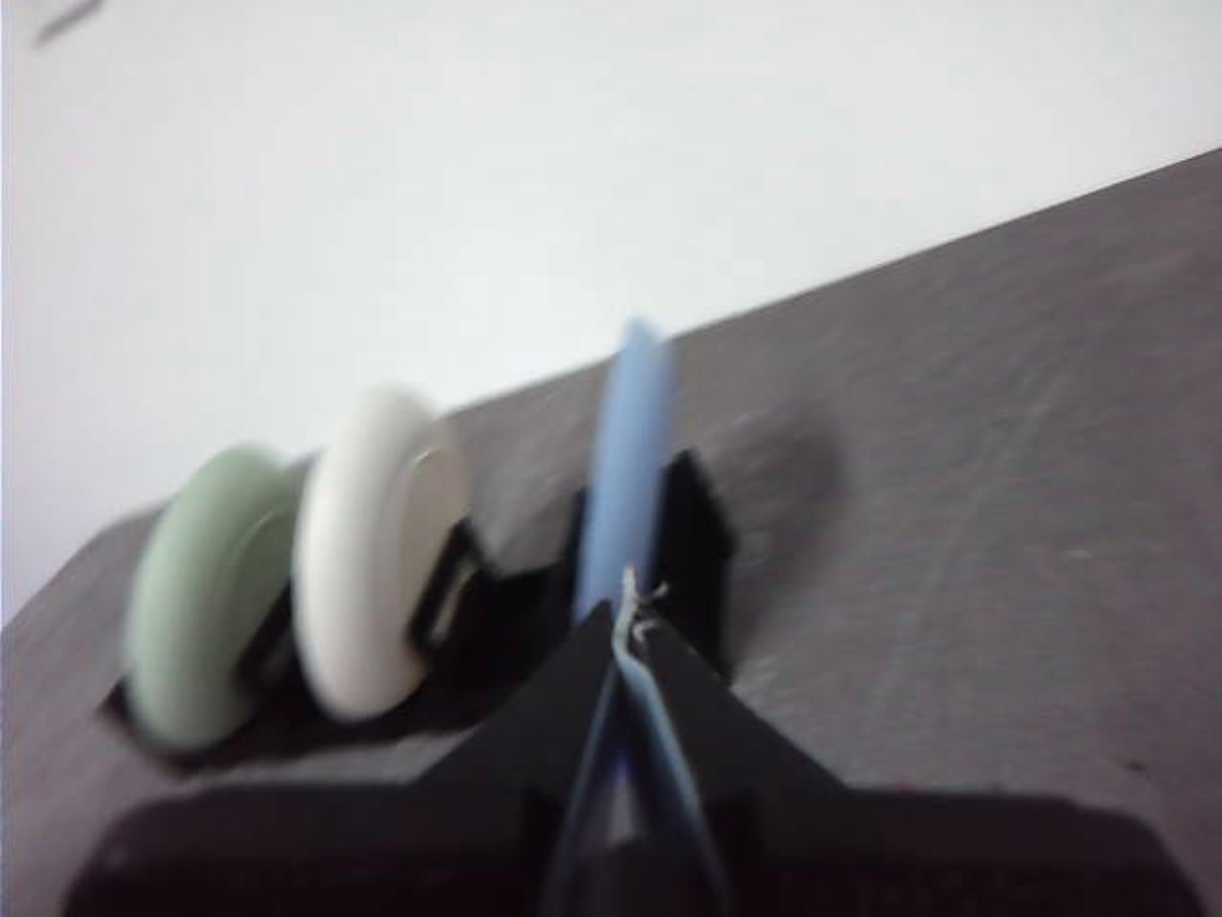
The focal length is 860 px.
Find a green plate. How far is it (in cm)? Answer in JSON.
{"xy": [201, 595], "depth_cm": 48.9}
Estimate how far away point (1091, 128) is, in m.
0.685
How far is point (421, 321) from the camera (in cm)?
87.3
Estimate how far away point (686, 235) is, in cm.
78.4
